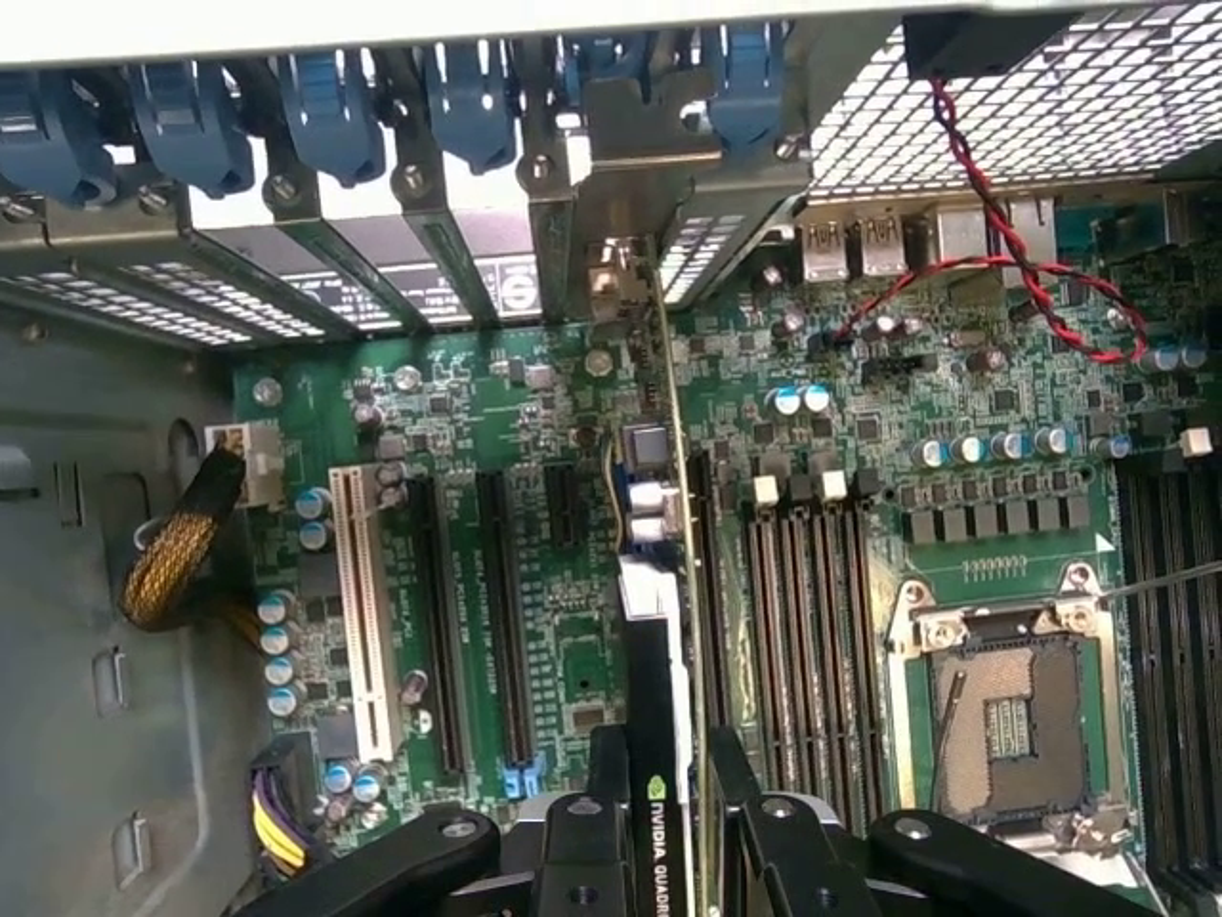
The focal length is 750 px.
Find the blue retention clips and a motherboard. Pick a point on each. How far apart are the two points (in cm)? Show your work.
Blue retention clips: at (344, 107), depth: about 10.5 cm
Motherboard: at (556, 556), depth: about 23.3 cm
Gap in the image plane: about 8.1 cm
Depth gap = 23.3 - 10.5 = 12.8 cm
Straight-line distance = sqrt(gap in the image plane^2 + depth gap^2) = sqrt(8.1^2 + 12.8^2) = 15.1 cm
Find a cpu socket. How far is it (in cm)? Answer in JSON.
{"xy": [1003, 719], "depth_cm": 24.0}
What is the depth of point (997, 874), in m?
0.082
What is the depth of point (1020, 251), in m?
0.127
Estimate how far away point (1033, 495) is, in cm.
24.1
